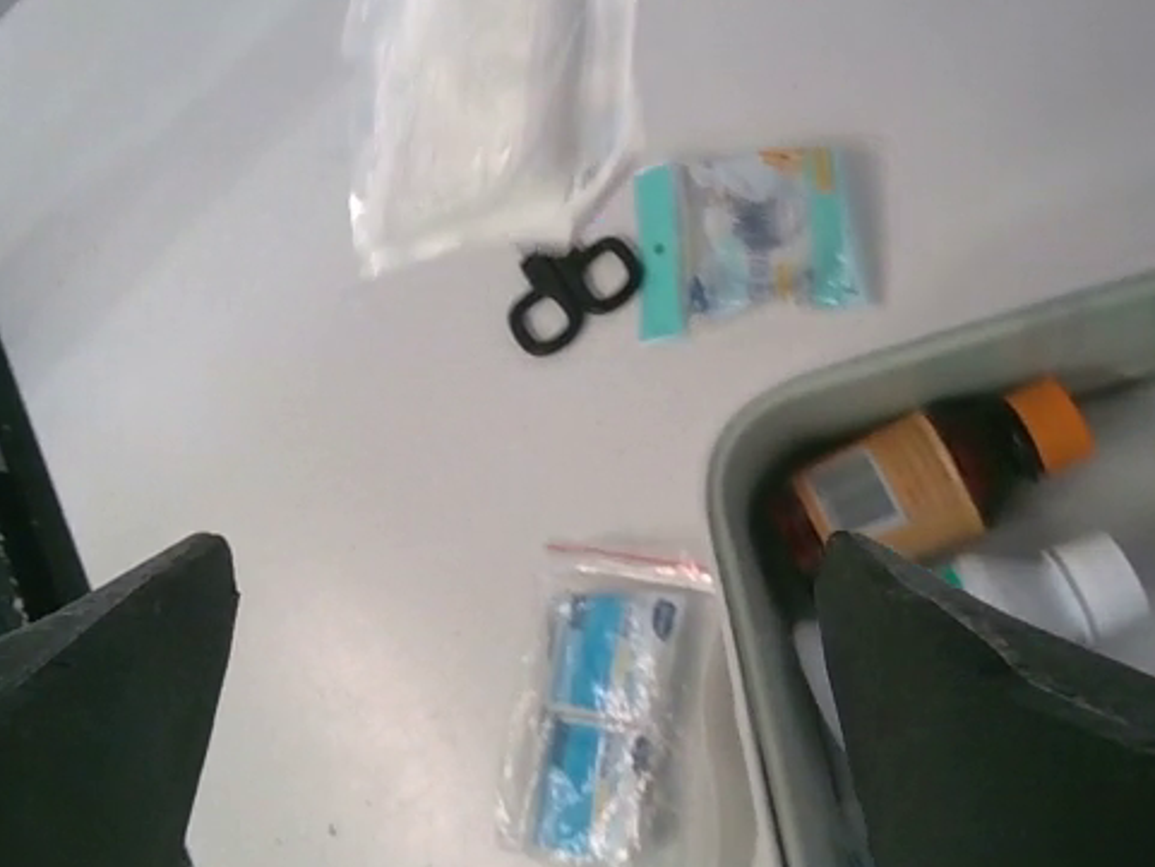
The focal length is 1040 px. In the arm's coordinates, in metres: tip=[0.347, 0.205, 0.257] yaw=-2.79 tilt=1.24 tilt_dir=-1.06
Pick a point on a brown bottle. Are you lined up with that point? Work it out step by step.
Brown bottle: pixel (913, 488)
Spot straight below the gripper: (828, 678)
Error right in the picture ≈ 0.039 m
Error up in the picture ≈ 0.053 m
Picture right, in the arm's axes = (cos(yaw), sin(yaw)) = (cos(-2.79), sin(-2.79)) = (-0.939, -0.344)
Picture up, in the arm's axes = (-sin(yaw), cos(yaw)) = (0.344, -0.939)
Move = error right · picture right + error up · picture up = 0.039 · (-0.939, -0.344) + 0.053 · (0.344, -0.939) = (-0.018, -0.063) m
New position = tip + move = (0.347, 0.205) + (-0.018, -0.063) = (0.329, 0.142) m
Length of the move = √((-0.018)² + (-0.063)²) = 0.066 m
Lined up (within 0.02 m)? 0.066 ≥ 0.02, so no
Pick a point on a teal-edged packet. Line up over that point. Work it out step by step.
Teal-edged packet: pixel (750, 217)
Spot straight below the gripper: (828, 678)
Error right in the picture ≈ -0.012 m
Error up in the picture ≈ 0.177 m
Picture right, in the arm's axes = (cos(yaw), sin(yaw)) = (cos(-2.79), sin(-2.79)) = (-0.939, -0.344)
Picture up, in the arm's axes = (-sin(yaw), cos(yaw)) = (0.344, -0.939)
Move = error right · picture right + error up · picture up = -0.012 · (-0.939, -0.344) + 0.177 · (0.344, -0.939) = (0.072, -0.162) m
New position = tip + move = (0.347, 0.205) + (0.072, -0.162) = (0.419, 0.043) m
Length of the move = √(0.072² + (-0.162)²) = 0.177 m
Lined up already (within 0.02 m)? 0.177 ≥ 0.02, so no
